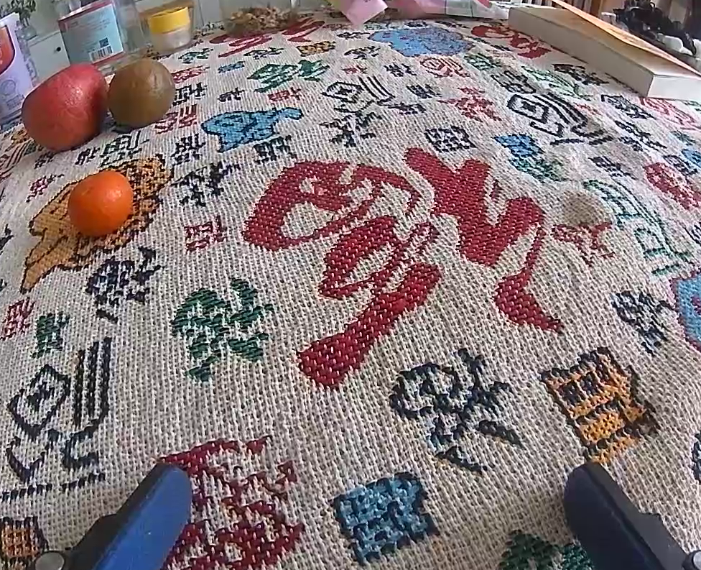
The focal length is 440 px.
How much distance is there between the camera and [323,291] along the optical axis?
0.501 ft

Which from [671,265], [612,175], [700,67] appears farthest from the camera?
[700,67]

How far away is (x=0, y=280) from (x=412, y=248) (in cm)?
20.3

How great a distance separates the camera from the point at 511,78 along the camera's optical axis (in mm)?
285

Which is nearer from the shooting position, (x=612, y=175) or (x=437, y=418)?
(x=437, y=418)

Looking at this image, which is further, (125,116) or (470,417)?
(125,116)

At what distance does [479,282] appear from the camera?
14.9 cm

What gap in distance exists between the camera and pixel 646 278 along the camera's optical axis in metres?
0.15

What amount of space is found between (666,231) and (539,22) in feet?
1.06

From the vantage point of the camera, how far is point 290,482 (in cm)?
10.7

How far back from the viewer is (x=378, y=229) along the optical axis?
17.3 cm

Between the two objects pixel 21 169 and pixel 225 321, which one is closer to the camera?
pixel 225 321

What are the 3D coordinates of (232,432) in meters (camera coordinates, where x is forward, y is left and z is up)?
(0.117, 0.034, -0.041)

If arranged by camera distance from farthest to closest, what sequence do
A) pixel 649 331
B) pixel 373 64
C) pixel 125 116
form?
pixel 373 64 > pixel 125 116 > pixel 649 331

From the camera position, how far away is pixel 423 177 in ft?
0.65

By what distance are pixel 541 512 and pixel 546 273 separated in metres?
0.09

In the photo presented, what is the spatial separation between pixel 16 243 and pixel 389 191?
204 mm

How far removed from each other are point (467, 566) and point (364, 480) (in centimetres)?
3.5

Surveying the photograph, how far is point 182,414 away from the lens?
4.79 inches

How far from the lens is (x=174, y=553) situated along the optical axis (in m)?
0.09

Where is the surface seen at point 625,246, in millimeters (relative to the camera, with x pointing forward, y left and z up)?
(159, -113, 19)

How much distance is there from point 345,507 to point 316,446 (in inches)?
0.75

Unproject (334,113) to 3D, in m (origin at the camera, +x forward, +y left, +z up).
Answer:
(0.251, 0.010, 0.103)
